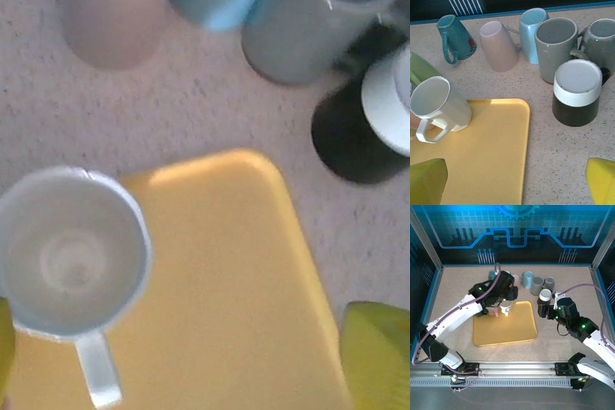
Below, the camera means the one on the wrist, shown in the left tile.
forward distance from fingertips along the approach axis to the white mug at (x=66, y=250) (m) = 0.195
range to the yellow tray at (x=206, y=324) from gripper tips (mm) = 270
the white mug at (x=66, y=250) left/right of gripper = left
